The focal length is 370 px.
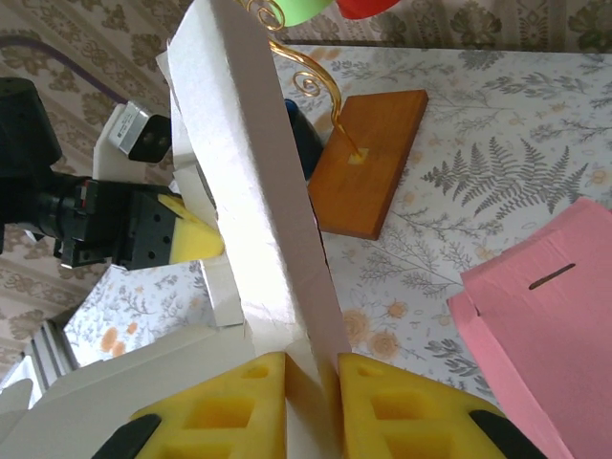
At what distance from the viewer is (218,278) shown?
0.930 feet

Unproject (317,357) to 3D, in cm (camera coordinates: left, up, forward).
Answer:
(-0.2, -3.0, 8.7)

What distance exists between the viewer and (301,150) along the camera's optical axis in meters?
0.498

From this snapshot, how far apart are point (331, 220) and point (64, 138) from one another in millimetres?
529

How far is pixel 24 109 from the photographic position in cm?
26.4

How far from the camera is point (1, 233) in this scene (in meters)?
0.291

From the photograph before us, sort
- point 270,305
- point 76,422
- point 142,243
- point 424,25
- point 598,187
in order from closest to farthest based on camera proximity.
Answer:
point 270,305
point 76,422
point 142,243
point 598,187
point 424,25

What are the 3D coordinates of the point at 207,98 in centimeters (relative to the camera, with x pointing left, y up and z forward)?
(2.4, 3.1, 8.8)

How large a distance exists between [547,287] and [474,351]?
0.080 metres

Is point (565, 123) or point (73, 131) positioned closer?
point (565, 123)

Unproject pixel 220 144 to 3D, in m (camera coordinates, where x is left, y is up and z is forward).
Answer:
(0.021, 0.020, 0.089)

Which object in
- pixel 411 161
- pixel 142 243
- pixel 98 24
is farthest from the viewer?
pixel 98 24

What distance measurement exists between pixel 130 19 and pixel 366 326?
2.203ft

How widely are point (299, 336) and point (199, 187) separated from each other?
0.684ft

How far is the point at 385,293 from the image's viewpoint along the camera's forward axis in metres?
0.398

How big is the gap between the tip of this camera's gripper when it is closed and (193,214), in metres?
0.213

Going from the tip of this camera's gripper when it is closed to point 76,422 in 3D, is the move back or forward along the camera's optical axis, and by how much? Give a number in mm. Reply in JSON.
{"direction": "forward", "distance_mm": 119}

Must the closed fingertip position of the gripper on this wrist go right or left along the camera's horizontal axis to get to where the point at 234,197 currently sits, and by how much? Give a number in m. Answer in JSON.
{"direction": "left", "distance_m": 0.019}

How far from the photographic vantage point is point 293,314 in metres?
0.086

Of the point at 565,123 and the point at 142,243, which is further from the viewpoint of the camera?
the point at 565,123

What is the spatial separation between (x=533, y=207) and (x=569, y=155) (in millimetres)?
65

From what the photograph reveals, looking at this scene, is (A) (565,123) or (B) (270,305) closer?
(B) (270,305)

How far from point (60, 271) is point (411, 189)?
27.22 inches

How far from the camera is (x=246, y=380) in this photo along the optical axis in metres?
0.076

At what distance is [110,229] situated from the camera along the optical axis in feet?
0.905

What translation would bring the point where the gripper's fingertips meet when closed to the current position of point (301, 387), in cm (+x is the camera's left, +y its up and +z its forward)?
(0.3, -0.2, -0.6)

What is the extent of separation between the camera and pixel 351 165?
484 millimetres
